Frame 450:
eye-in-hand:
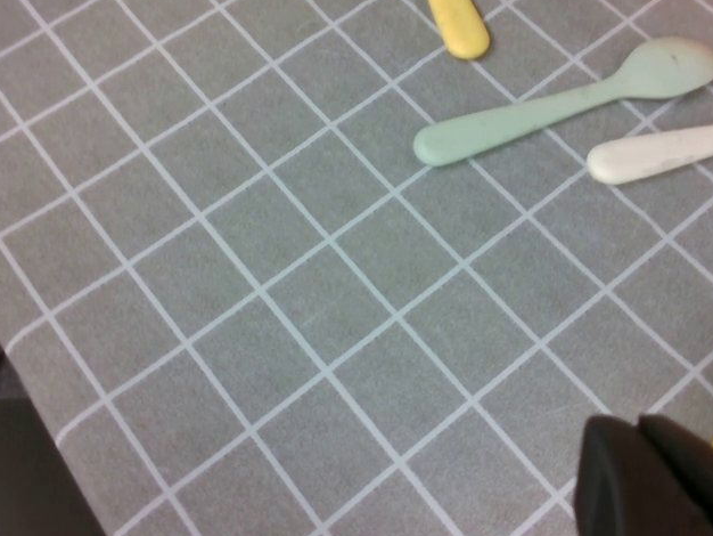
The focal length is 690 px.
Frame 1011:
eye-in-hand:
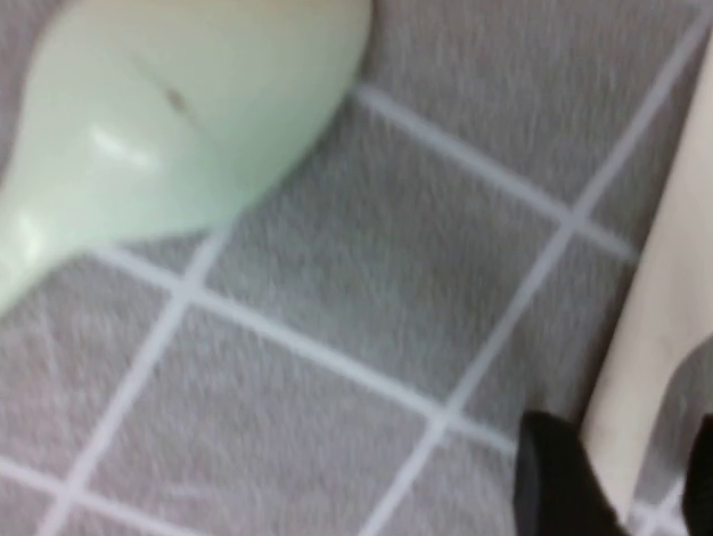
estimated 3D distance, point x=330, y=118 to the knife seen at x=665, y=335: 6.8 centimeters
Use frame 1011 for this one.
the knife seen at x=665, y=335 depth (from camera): 12.0 centimeters
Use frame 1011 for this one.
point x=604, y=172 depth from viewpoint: 11.7 centimeters
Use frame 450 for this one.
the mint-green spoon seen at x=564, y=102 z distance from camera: 33.9 centimeters
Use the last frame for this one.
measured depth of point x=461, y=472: 12.4 centimeters
